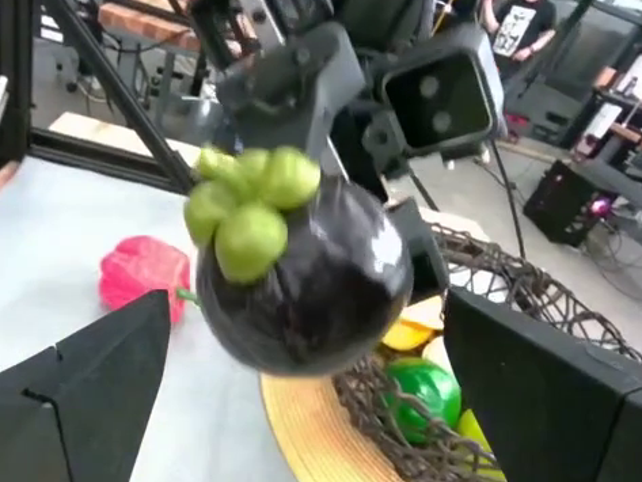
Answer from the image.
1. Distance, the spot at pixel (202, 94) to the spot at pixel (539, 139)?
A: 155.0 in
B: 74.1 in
A
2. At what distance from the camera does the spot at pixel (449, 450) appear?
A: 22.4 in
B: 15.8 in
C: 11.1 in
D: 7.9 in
C
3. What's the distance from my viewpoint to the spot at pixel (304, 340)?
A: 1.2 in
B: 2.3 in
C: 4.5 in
C
